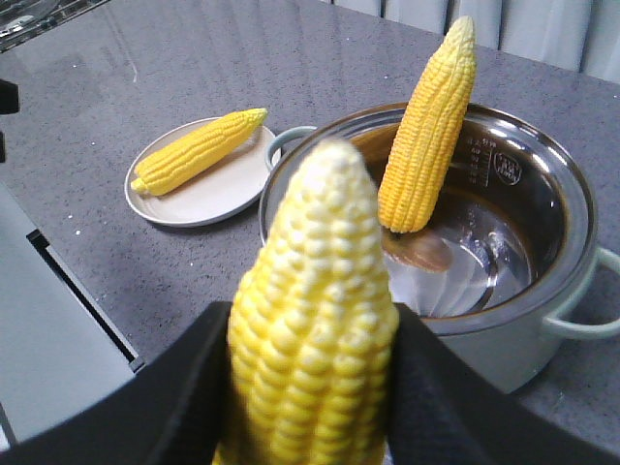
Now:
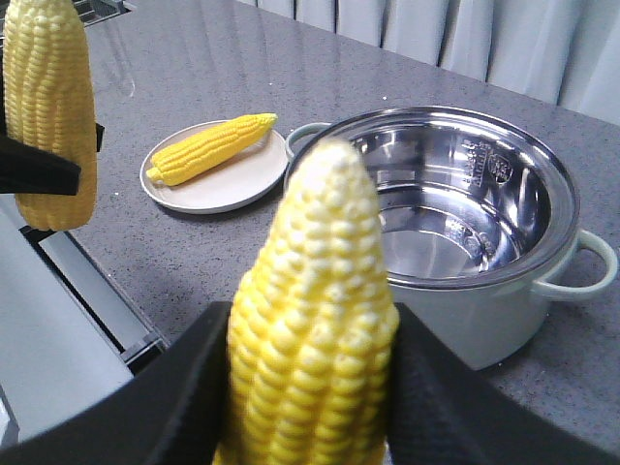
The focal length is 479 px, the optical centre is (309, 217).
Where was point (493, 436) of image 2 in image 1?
on the gripper
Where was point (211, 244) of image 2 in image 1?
[201, 260]
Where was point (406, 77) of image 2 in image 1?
[409, 51]
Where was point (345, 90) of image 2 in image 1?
[343, 71]
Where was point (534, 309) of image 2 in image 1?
[547, 343]
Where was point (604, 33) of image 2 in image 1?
out of view
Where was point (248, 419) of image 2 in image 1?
moved
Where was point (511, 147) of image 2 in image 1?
[521, 147]
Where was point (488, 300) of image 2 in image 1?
[490, 344]
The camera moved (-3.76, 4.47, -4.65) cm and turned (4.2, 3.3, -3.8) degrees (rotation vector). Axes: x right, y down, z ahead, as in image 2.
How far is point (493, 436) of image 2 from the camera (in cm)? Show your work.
Match in image 1: it moves with the camera, so can't triangulate
Estimated depth ≈ 6.6 cm
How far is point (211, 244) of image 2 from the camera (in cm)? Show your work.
Match in image 1: (201, 260)
Lens distortion: small
Without the rotation = (201, 260) rotated by (-4.2, -3.3, 3.8) degrees = (167, 288)
Parallax in x = 167 − 211 = -44 px
Pixels from centre = 167 − 309 = -142 px
Depth = (focal length × move right − pixels from centre × move ahead) ÷ parallax = (479 × (-3.76) − (-142) × (-4.65)) ÷ (-44) = (-1801.04 − 660.3) ÷ (-44) = -2461.34 ÷ (-44) = 55.9 cm
